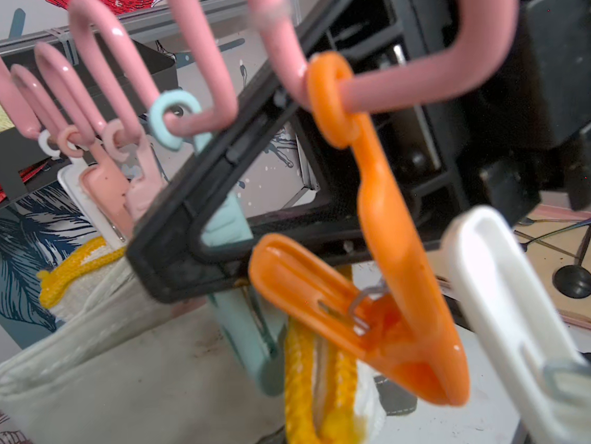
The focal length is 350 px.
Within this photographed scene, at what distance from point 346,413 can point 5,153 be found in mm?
343

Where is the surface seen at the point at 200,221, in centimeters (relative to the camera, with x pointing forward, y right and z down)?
(7.7, -2.0, 0.0)

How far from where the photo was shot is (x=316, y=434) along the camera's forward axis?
65 millimetres

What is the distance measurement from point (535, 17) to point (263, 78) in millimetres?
54

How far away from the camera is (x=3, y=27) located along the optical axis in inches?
16.52

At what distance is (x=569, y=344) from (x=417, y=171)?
0.141 ft

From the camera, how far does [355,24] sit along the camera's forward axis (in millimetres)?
70

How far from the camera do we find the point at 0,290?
0.465m

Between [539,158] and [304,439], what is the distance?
0.248ft

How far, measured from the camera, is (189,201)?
76 mm

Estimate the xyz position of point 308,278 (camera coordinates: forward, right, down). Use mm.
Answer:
(78, 3, 12)

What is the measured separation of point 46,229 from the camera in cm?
49.7

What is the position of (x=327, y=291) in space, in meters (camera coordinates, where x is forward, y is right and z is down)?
(0.078, 0.007, 0.014)

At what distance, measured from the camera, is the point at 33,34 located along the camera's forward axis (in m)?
0.404

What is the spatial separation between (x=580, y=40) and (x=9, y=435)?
679 mm

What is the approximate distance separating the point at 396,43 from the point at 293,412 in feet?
0.236

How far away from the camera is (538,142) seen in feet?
0.238

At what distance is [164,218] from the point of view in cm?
7.5
